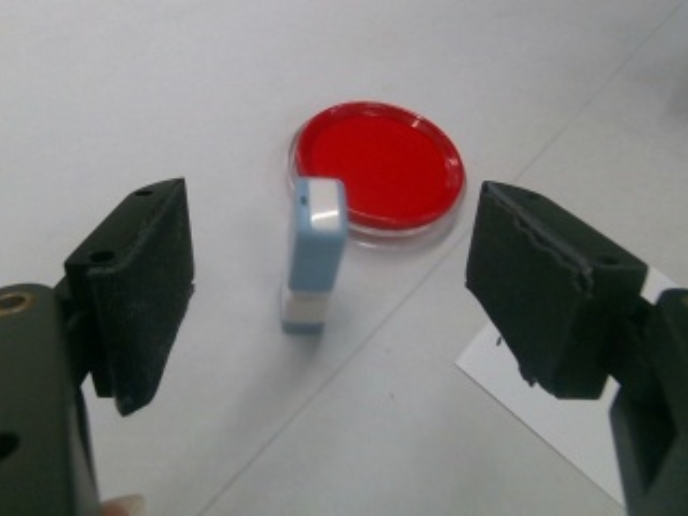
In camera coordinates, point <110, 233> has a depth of 8.2 centimeters.
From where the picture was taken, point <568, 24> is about 33.9 centimeters away.
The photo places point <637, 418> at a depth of 7.4 centimeters.
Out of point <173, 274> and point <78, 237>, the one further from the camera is point <78, 237>.
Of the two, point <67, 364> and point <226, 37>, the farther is point <226, 37>.
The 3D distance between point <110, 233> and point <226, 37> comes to 21.9 centimeters.
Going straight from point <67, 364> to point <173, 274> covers 3.9 centimeters.
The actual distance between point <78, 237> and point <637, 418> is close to 18.1 centimeters.
